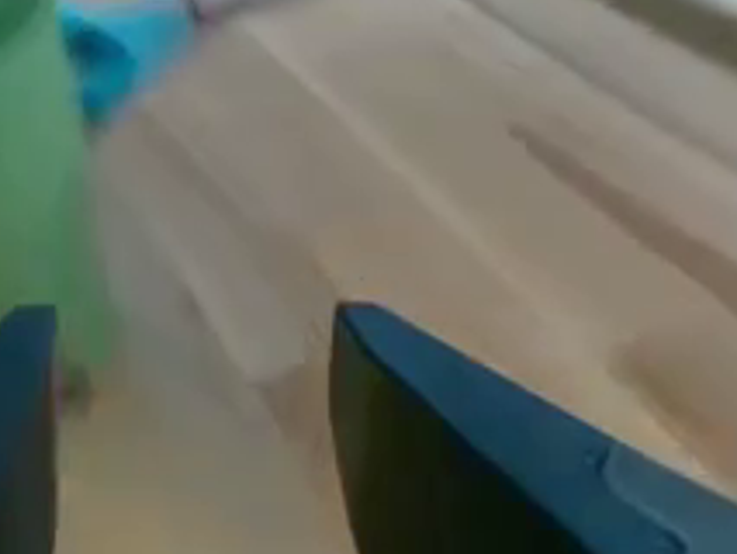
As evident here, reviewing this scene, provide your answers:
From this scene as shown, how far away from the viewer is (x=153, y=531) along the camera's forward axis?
0.319 meters

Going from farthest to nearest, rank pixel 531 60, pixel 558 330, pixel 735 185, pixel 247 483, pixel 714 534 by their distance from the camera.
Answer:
pixel 531 60 → pixel 735 185 → pixel 558 330 → pixel 247 483 → pixel 714 534

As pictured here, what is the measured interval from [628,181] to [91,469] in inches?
8.28

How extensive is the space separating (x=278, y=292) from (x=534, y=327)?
83 millimetres

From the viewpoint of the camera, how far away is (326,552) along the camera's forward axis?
311mm

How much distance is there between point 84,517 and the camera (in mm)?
323

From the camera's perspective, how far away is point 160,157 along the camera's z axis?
461 mm

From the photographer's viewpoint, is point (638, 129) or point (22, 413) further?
point (638, 129)

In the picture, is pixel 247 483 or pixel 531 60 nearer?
pixel 247 483

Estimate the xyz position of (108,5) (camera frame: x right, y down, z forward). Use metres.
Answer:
(-0.137, -0.145, 0.577)

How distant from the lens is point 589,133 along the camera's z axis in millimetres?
442

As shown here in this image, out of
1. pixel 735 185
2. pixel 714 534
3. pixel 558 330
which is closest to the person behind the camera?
pixel 714 534

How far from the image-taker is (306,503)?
32.3cm

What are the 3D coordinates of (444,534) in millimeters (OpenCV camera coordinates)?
(5, 18, 85)

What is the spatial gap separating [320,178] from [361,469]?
0.341 meters

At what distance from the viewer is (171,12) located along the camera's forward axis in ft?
1.785

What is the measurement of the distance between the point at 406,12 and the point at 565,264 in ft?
0.620

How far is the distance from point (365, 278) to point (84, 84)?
188 millimetres

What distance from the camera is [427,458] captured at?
0.087m

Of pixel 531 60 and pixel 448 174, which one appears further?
pixel 531 60

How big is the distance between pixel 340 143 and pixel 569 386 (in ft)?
0.492

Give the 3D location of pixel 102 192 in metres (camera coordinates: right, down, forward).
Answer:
(-0.108, -0.034, 0.445)

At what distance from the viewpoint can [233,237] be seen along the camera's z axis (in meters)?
0.415
